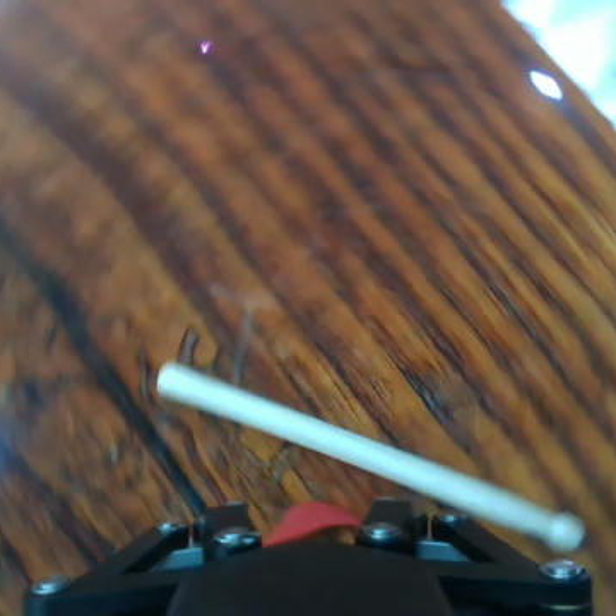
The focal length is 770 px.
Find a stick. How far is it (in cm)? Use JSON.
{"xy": [189, 387], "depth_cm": 38.9}
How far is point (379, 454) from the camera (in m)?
0.39
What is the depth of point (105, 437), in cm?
39.6
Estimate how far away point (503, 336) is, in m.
0.39
